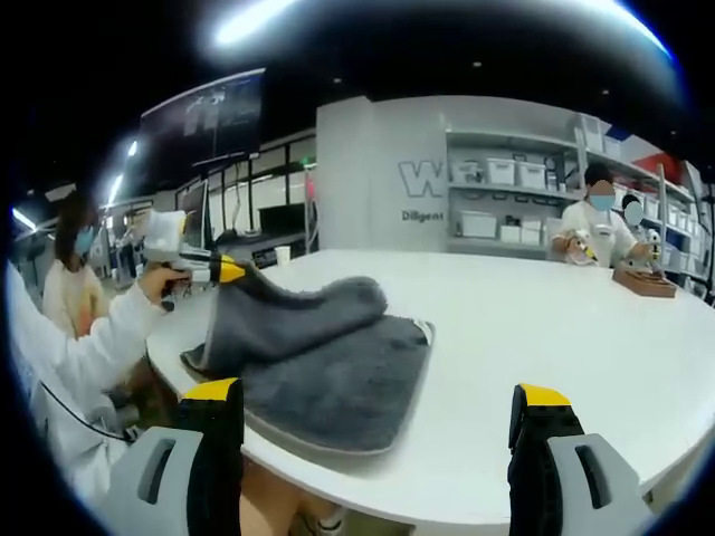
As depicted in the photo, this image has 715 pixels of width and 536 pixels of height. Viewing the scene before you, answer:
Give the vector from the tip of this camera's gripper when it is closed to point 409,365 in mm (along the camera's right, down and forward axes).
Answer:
(48, 74, 195)

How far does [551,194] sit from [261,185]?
187.84 inches

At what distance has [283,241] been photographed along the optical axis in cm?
287.6

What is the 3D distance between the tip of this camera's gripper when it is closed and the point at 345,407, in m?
0.154

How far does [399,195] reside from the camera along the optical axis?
2908mm

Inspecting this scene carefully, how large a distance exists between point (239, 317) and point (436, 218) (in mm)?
2781

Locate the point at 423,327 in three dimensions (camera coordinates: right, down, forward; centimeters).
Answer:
(10.7, 9.7, 43.6)

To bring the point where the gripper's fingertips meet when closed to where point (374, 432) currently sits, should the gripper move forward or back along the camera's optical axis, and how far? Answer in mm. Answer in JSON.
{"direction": "forward", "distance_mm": 74}

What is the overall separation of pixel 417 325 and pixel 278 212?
390.5 cm

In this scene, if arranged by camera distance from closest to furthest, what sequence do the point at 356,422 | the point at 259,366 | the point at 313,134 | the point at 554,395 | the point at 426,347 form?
the point at 554,395
the point at 356,422
the point at 259,366
the point at 426,347
the point at 313,134

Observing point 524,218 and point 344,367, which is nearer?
point 344,367

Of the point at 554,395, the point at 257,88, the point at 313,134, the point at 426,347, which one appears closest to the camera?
the point at 554,395

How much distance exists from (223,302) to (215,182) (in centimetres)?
614.1

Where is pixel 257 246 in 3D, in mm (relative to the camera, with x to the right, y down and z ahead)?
(-1257, -348, 2464)

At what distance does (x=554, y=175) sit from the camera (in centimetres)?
202.7

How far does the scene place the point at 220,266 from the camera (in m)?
0.334

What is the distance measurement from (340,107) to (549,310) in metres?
3.632

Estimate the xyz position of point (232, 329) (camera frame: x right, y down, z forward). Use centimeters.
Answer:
(-21.3, 8.4, 32.2)

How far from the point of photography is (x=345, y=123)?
289.2 cm

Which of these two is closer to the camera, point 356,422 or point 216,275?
point 356,422

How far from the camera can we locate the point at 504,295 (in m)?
0.582

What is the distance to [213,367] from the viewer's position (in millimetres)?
292

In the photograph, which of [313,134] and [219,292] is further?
[313,134]

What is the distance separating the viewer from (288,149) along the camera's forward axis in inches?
146.66

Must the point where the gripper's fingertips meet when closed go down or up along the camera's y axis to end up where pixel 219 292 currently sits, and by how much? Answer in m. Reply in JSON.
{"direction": "up", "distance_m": 0.030}

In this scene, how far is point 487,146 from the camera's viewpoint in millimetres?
2296

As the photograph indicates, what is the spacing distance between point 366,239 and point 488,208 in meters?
1.665
